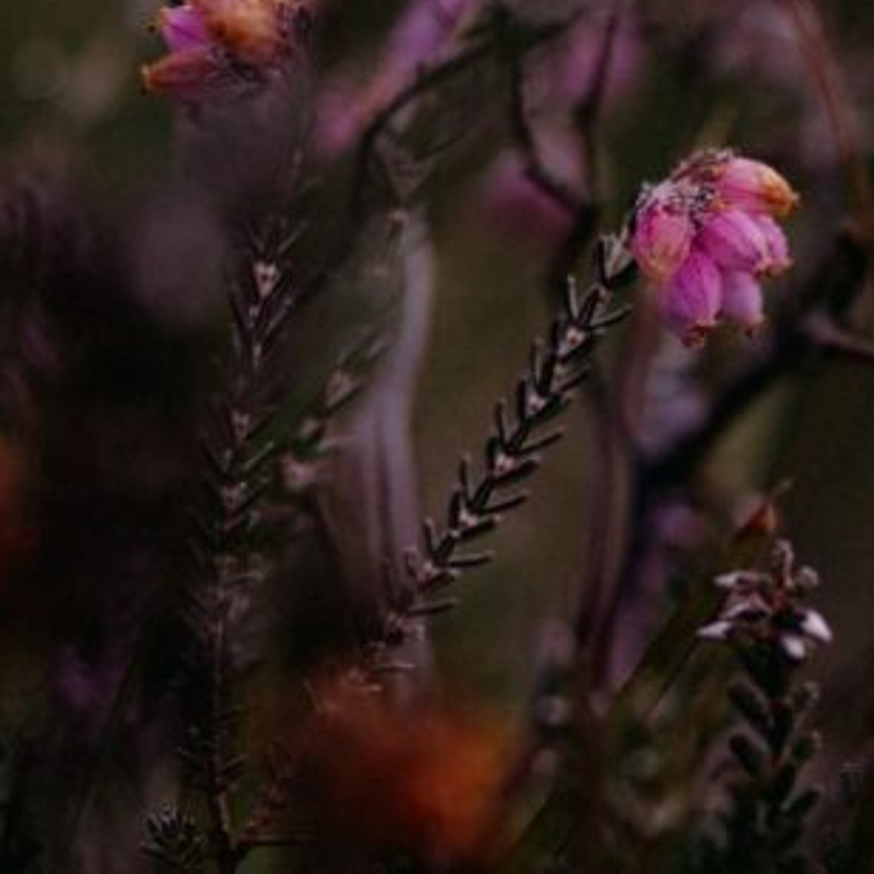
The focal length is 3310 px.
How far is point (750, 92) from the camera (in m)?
0.414
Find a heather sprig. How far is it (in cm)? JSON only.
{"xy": [503, 463], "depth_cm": 28.4}
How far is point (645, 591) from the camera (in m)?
0.360
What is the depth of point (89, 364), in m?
0.296
